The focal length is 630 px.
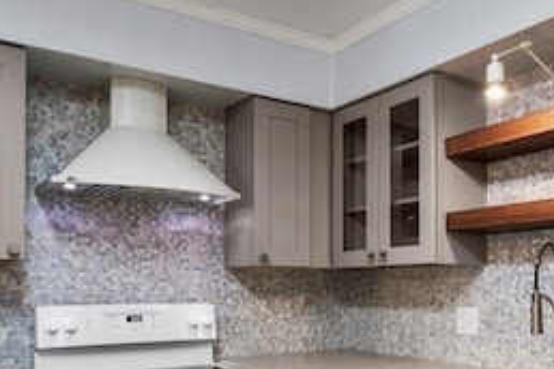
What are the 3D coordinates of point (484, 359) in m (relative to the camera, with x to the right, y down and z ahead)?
(0.87, 0.74, 2.49)

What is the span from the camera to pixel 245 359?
3030 mm

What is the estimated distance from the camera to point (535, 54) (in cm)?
235

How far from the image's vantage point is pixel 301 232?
3.02 metres

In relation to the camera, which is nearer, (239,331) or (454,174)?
(454,174)

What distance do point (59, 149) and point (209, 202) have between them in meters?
0.67

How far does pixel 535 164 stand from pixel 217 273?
61.5 inches

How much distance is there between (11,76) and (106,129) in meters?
0.46

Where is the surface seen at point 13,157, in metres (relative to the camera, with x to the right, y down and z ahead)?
(-0.95, -0.08, 2.45)

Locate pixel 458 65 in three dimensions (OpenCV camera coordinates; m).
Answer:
(0.72, -0.46, 2.52)

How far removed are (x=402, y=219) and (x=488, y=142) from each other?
524mm

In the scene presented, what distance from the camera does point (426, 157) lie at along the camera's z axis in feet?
8.42

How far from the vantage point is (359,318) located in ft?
10.8

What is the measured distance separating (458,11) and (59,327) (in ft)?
6.54

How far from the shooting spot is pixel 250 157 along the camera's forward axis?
9.82 ft

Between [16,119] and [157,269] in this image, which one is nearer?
[16,119]

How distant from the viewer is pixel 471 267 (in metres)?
2.63

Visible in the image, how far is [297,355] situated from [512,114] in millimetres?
1568

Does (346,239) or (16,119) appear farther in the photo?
(346,239)

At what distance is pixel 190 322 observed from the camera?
2.84 meters

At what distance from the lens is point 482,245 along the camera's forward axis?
2.56 metres
